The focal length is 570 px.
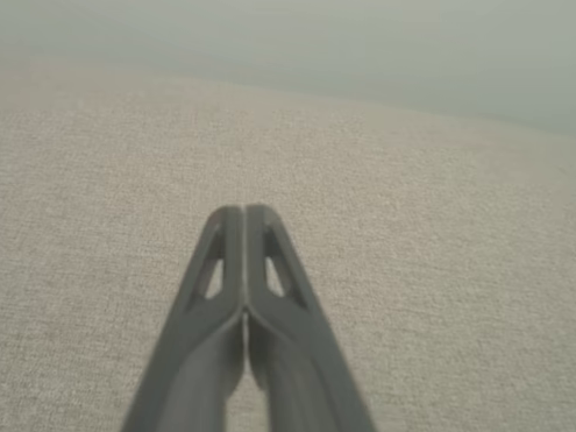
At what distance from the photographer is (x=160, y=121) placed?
39.3 cm

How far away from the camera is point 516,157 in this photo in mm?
455

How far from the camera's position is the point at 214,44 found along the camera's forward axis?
773mm

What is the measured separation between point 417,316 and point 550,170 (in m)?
0.237

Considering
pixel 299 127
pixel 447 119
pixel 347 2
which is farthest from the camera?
pixel 347 2

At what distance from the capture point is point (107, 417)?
0.672 ft

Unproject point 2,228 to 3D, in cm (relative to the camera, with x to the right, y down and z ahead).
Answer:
(-13.8, 0.6, 26.8)

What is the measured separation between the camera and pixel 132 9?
739 millimetres

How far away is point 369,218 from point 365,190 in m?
0.033

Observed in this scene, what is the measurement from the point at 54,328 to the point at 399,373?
14.4cm

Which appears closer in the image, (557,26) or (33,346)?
(33,346)

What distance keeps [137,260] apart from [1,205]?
8.0 cm

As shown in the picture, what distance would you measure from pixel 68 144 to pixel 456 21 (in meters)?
0.611

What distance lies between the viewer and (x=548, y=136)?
52.5 centimetres

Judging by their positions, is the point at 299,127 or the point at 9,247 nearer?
the point at 9,247

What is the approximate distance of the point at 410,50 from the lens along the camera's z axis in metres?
0.798

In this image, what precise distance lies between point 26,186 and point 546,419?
0.271 metres

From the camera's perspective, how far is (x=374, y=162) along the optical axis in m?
0.395

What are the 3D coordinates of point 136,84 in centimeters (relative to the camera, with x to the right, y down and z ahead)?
(-12.4, -10.7, 45.4)

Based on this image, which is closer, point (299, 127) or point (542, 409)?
point (542, 409)

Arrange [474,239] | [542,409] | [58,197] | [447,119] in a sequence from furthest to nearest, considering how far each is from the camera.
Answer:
[447,119] → [474,239] → [58,197] → [542,409]

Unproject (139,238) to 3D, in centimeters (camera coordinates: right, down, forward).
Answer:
(-7.4, 1.1, 28.0)

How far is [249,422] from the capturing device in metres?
0.215
